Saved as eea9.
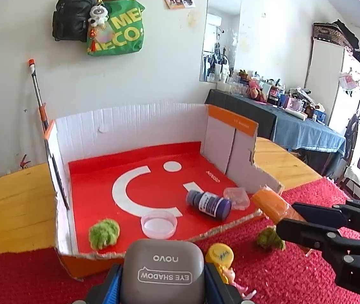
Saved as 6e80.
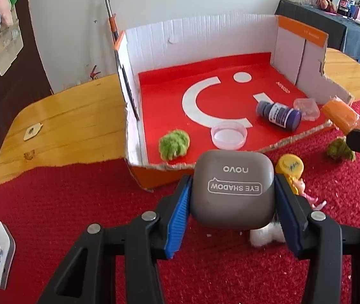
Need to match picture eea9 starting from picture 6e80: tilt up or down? up
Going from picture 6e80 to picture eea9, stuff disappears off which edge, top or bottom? bottom
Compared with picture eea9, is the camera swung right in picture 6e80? no
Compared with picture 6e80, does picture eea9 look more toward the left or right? right
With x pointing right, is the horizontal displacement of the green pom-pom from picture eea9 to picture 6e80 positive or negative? positive
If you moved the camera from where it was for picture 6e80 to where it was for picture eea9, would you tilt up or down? up
